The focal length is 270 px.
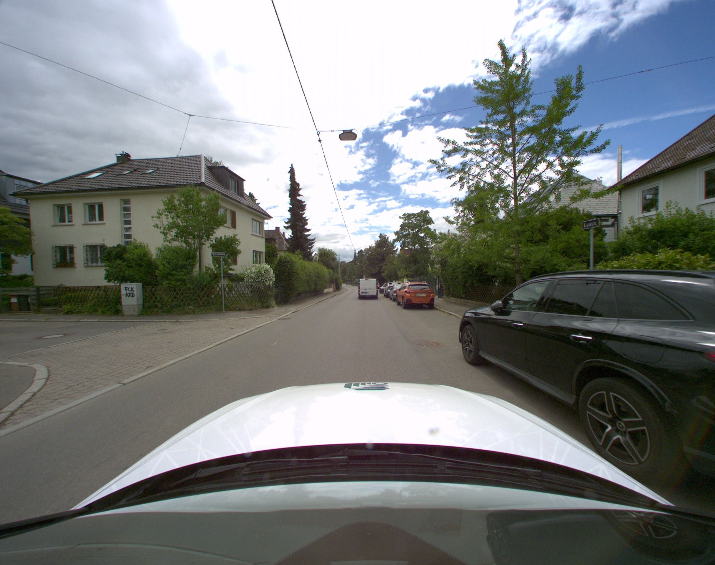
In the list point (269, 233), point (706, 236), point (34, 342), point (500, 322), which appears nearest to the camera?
point (500, 322)

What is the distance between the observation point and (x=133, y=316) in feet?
39.6

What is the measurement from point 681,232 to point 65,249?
31615 mm

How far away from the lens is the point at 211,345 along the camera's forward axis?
7100mm

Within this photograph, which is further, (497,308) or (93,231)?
(93,231)

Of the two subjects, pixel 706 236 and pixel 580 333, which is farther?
pixel 706 236

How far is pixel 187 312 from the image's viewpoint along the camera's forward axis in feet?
41.7

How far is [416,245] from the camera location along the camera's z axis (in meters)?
41.8

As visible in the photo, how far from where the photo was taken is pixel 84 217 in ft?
57.2

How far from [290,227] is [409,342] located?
30.6 m

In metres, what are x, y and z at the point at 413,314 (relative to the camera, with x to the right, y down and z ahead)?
(2.45, 1.58, 12.84)

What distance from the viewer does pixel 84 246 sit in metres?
17.4

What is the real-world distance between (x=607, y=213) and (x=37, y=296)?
37952 mm

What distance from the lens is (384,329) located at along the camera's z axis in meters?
8.65

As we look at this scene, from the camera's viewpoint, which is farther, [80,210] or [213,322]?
[80,210]

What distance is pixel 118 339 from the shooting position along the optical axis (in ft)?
26.3

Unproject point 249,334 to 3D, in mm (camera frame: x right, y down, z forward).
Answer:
(-3627, 1707, 8602)

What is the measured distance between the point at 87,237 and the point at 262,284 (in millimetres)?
12310

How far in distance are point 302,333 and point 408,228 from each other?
36464mm

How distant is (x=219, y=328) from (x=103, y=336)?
3276mm

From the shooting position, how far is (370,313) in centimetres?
1348

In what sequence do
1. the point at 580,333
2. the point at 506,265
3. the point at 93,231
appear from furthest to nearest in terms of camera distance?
1. the point at 93,231
2. the point at 506,265
3. the point at 580,333

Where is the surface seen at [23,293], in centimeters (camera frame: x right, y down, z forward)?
(-1753, 67, 1381)
